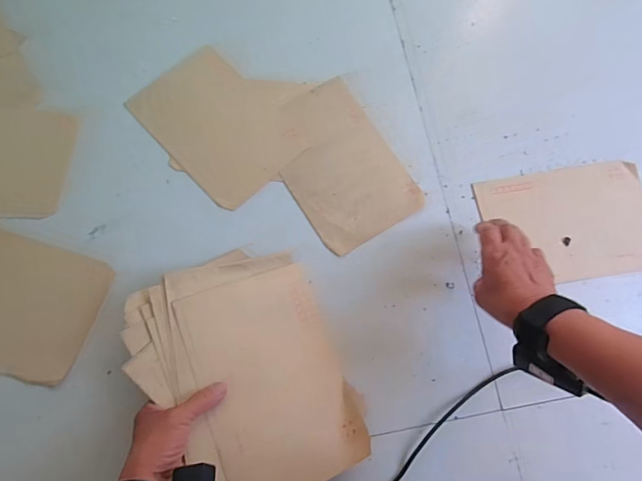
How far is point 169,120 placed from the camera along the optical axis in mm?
563

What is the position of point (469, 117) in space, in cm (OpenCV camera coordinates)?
(22.2, -18.4, 57.2)

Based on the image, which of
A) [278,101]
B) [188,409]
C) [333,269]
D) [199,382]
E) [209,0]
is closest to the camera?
[188,409]

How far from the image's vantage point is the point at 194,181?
0.543m

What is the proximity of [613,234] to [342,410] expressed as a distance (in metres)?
0.435

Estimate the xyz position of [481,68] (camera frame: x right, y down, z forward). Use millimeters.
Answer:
(249, -266, 594)

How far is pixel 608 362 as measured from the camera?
11.49 inches

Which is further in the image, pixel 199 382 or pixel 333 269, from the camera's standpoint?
pixel 333 269

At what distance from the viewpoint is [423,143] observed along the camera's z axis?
0.561 meters

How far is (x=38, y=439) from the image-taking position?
453 millimetres

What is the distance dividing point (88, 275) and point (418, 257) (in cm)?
61.8

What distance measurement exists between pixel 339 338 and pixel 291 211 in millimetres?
182

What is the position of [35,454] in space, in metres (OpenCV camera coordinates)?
(-0.333, 0.249, 0.448)

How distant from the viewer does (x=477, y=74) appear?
591mm

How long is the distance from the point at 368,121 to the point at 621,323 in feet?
1.418

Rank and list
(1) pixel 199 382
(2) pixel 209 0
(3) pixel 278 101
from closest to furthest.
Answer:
(1) pixel 199 382
(3) pixel 278 101
(2) pixel 209 0

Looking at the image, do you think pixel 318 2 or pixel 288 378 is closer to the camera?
pixel 288 378

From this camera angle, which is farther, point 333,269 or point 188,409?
point 333,269

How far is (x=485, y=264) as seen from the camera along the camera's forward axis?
0.419 m

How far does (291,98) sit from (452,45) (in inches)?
10.68

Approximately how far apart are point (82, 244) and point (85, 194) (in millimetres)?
74

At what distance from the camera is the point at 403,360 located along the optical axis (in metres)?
0.481

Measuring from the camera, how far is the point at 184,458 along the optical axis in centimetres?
37.2
